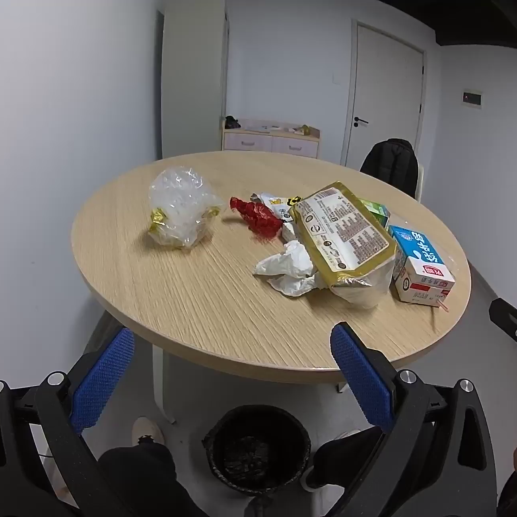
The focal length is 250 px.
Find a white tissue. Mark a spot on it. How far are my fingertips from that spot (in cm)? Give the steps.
Where the fingertips would meet: pixel (230, 324), depth ≈ 13.1 cm
White tissue: pixel (293, 263), depth ≈ 22.6 cm
Forward = object depth − fingertip depth = 22.6 − 13.1 = 9.5 cm
Right of the fingertips ≈ 5.9 cm
Down from the fingertips ≈ -3.2 cm
Distance = √(forward² + right² + down²) = √(9.5² + 5.9² + (-3.2)²) = 11.6 cm
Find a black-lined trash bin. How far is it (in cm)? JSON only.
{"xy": [258, 448], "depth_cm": 61.2}
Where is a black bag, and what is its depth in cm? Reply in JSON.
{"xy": [391, 160], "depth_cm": 98.9}
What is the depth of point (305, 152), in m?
1.82
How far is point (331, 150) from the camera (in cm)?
223.0
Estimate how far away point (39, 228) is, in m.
0.58
